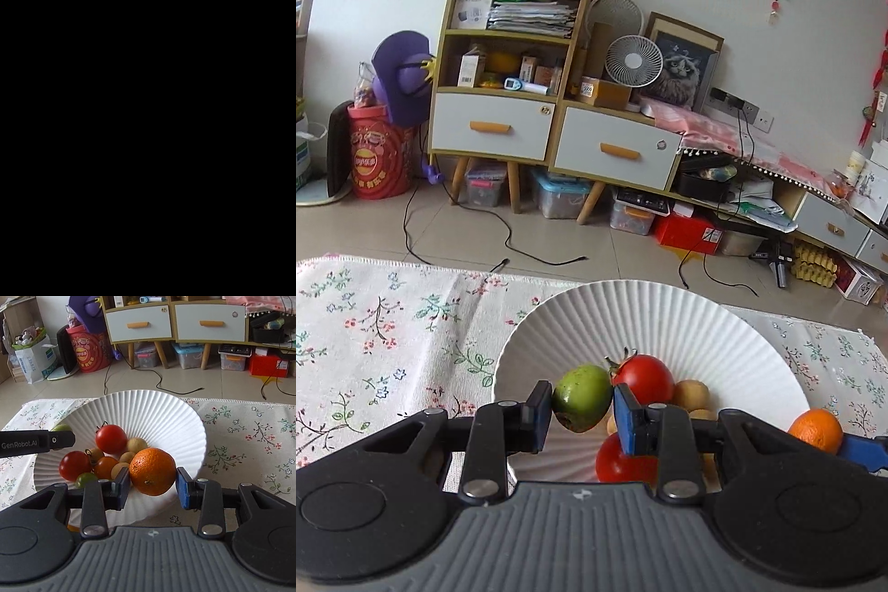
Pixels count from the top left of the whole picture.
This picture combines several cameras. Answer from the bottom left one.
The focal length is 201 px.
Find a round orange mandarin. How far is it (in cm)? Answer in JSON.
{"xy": [152, 471], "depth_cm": 12.8}
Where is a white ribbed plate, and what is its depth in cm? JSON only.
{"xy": [167, 414], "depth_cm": 26.4}
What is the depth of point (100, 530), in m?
0.06
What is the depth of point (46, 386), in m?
1.32
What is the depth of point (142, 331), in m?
1.03
